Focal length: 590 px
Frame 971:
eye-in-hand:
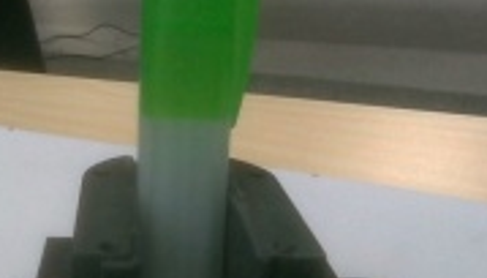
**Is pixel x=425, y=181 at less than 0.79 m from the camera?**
yes

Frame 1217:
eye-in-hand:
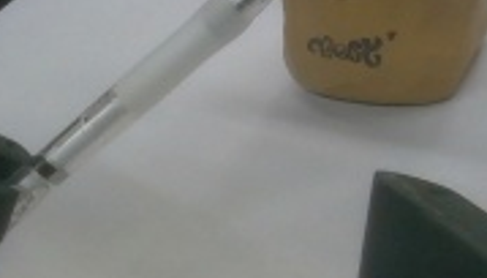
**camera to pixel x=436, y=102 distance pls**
0.267 m

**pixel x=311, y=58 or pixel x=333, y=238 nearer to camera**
pixel x=333, y=238

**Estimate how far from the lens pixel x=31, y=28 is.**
0.467 m

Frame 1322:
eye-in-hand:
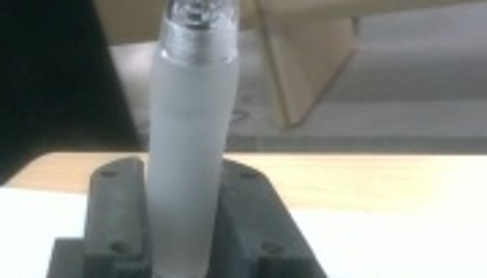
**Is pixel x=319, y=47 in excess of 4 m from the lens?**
no

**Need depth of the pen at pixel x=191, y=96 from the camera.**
0.076 m

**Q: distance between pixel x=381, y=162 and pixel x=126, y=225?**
0.405 m

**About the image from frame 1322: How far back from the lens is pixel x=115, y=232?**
0.076 m

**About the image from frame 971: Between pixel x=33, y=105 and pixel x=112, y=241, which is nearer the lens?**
pixel x=112, y=241

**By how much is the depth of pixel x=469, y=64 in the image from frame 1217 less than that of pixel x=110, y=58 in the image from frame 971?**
1.597 m

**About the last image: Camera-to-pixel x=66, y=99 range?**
1.256 m

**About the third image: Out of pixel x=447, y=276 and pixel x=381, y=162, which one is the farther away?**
pixel x=381, y=162

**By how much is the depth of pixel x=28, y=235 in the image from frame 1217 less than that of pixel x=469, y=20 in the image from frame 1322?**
2.027 m

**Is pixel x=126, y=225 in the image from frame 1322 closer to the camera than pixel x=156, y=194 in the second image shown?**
yes

